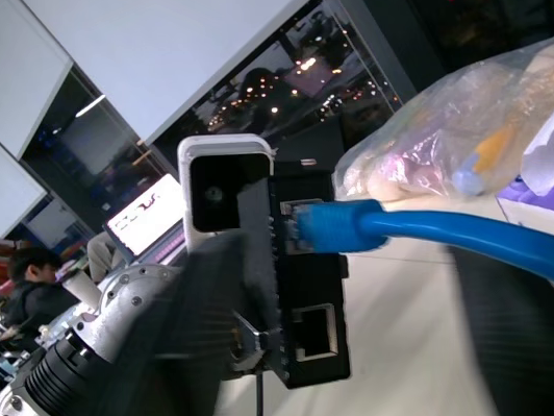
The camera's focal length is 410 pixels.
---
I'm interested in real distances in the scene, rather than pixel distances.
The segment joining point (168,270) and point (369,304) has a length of 22.7 cm.
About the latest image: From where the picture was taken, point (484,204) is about 41.1 cm away.
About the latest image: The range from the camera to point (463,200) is 44.4 cm.
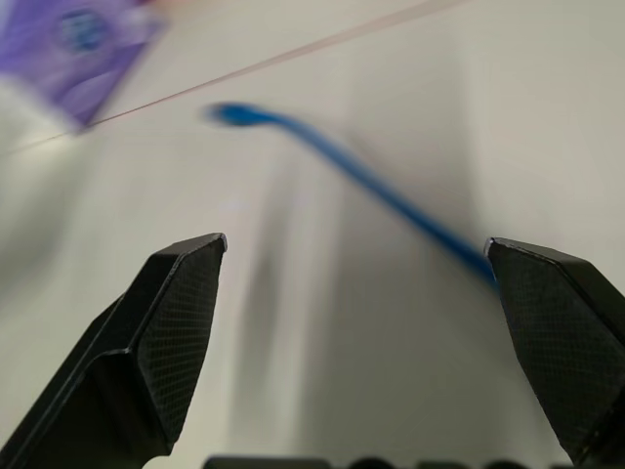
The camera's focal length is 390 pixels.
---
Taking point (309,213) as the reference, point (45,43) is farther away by 11.6 cm.
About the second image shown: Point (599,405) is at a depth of 6.2 cm.
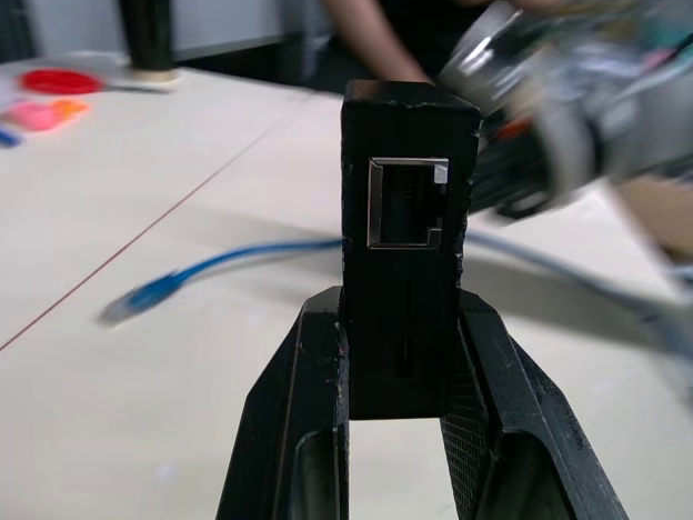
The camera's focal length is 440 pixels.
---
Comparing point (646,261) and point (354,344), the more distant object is point (646,261).
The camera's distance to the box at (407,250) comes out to 7.6 cm.
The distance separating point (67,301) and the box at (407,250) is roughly 22.4 cm.
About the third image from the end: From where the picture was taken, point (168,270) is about 26.5 cm away.
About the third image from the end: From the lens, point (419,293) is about 37.6 cm away.
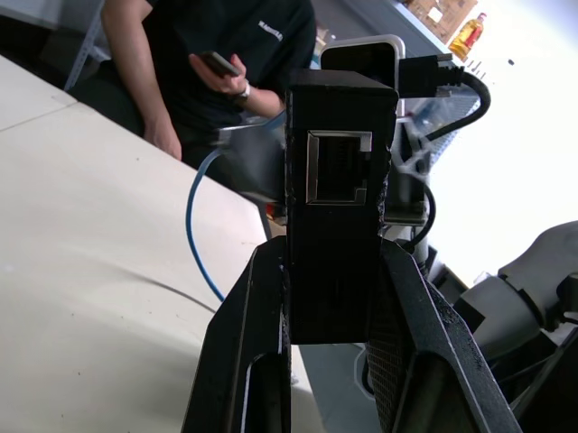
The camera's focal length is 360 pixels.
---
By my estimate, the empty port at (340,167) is 7.8 cm from the camera.
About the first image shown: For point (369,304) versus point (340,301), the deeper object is point (369,304).
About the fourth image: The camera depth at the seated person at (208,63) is 80.2 cm.
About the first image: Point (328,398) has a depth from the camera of 34.4 cm.
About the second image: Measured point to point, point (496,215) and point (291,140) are 10.4 cm apart.
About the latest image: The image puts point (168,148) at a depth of 83.5 cm.
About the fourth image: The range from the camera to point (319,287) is 8.3 cm.
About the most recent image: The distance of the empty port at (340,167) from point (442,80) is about 13.5 cm.
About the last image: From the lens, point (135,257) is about 36.3 cm away.
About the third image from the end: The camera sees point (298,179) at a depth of 17.7 cm.
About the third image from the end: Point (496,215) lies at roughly 12.9 cm from the camera.
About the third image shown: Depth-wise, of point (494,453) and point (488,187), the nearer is point (494,453).
